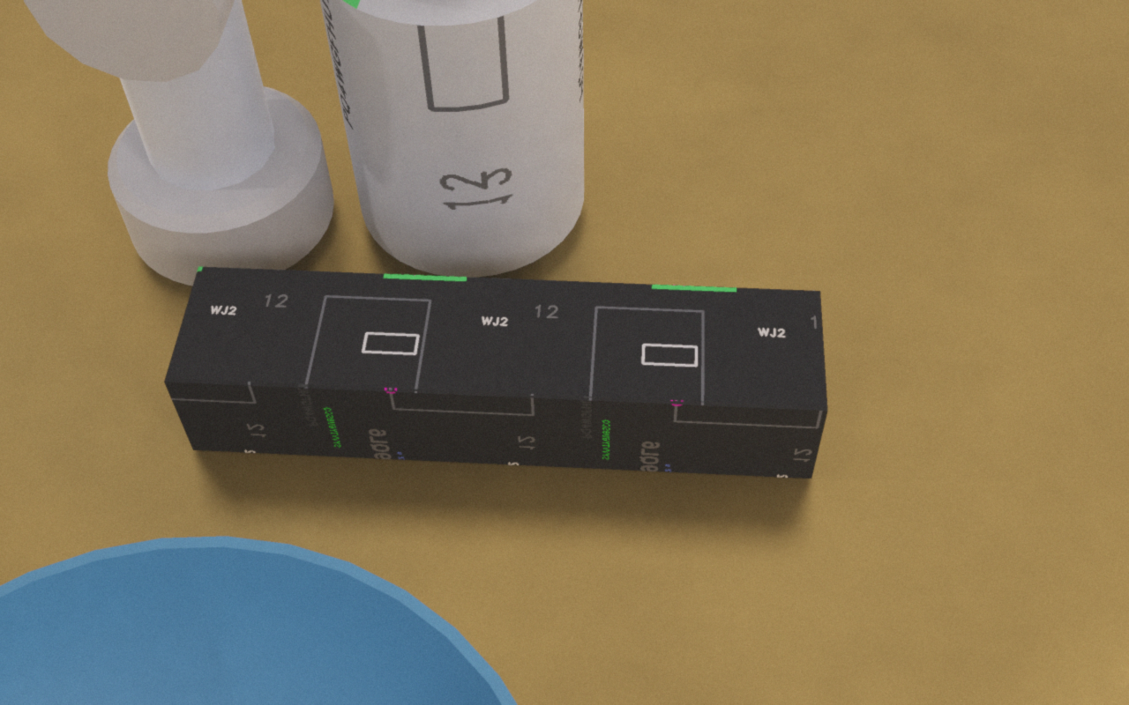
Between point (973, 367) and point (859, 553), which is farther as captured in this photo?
point (973, 367)

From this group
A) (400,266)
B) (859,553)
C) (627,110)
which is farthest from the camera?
(627,110)

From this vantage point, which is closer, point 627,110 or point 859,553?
point 859,553

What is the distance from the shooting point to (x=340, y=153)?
19.60 inches

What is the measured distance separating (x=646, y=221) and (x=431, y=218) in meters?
0.083

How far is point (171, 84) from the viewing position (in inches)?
15.88

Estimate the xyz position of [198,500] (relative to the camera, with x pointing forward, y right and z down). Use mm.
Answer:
(410, -109, 44)

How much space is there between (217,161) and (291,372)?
0.083 metres

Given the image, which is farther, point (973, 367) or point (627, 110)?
point (627, 110)

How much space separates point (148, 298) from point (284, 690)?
165 millimetres

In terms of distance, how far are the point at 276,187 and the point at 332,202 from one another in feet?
0.119

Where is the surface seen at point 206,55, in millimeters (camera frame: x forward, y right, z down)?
(381, -100, -83)

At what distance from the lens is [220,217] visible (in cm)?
43.3

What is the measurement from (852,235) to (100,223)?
262 mm

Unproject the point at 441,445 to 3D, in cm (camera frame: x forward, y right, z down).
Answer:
(40.8, -3.7, 2.8)

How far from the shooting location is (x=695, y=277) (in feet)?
1.507

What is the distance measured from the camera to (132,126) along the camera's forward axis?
458 mm

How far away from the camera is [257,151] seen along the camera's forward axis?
1.440ft

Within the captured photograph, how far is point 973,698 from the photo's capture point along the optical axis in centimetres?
36.8

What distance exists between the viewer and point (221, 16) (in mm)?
375

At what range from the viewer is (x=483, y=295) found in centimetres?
40.8

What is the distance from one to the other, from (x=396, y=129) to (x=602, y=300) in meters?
0.079

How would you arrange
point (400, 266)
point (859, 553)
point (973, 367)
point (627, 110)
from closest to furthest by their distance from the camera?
point (859, 553) < point (973, 367) < point (400, 266) < point (627, 110)
